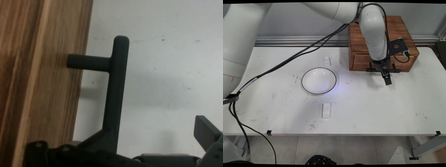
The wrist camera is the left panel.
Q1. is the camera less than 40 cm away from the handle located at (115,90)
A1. yes

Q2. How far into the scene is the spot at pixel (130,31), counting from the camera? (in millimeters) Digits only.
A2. 279

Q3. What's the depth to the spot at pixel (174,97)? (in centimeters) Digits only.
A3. 25.6

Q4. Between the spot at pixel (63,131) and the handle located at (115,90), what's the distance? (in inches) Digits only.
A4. 2.9

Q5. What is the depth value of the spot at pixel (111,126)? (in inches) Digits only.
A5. 7.3

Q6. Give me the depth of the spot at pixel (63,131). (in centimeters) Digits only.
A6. 21.8

